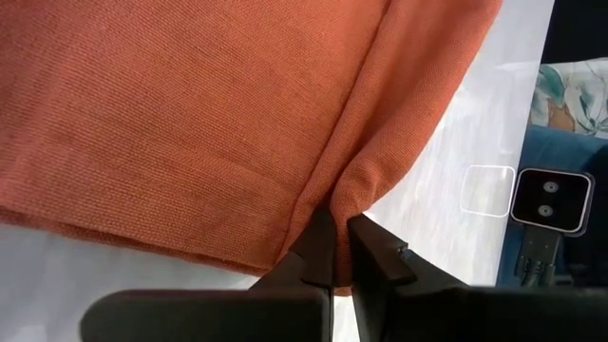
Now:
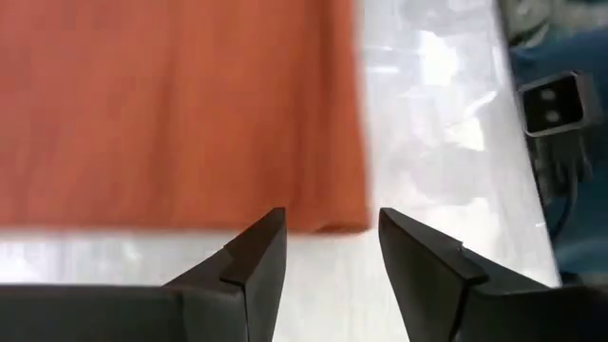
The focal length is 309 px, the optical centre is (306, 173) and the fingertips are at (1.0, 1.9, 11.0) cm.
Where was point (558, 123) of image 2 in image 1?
[547, 221]
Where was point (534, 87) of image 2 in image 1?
[539, 173]
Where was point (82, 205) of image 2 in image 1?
out of view
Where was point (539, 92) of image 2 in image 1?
[542, 181]
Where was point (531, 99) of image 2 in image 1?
[531, 184]
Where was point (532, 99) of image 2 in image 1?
[532, 185]
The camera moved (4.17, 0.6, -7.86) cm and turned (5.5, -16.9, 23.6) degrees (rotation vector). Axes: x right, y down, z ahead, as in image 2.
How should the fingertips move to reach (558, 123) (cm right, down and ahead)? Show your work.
Match in image 1: (547, 221)
Lens distortion: small
Without the rotation = (547, 221) rotated by (-5.5, 16.9, -23.6) degrees = (751, 112)
Shift in x = 751 - 558 = 193 px
Pixels from centre = 751 - 306 = 445 px
Depth = (focal length * move right - pixels from centre * move ahead) / shift = (309 * 4.17 - 445 * (-7.86)) / 193 = (1288.53 - (-3497.7)) / 193 = 4786.23 / 193 = 24.8 cm
Right of the camera: about 20.5 cm
Down from the camera: about -4.1 cm
From the fingertips = (right, down, depth) - fingertips = (20.5, -4.1, 24.8) - (1.0, 1.9, 11.0) = (19.5, -6.0, 13.8) cm
Between the fingers? no
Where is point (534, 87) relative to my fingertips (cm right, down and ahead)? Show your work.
Match in image 1: (539, 173)
Lens distortion: small
Without the rotation = (539, 173) rotated by (-5.5, 16.9, -23.6) degrees = (699, 60)
Shift in x = 699 - 534 = 165 px
Pixels from centre = 699 - 306 = 393 px
Depth = (focal length * move right - pixels from centre * move ahead) / shift = (309 * 4.17 - 393 * (-7.86)) / 165 = (1288.53 - (-3088.98)) / 165 = 4377.51 / 165 = 26.5 cm
Right of the camera: about 19.8 cm
Down from the camera: about -7.5 cm
From the fingertips = (right, down, depth) - fingertips = (19.8, -7.5, 26.5) - (1.0, 1.9, 11.0) = (18.8, -9.4, 15.5) cm
Between the fingers? no
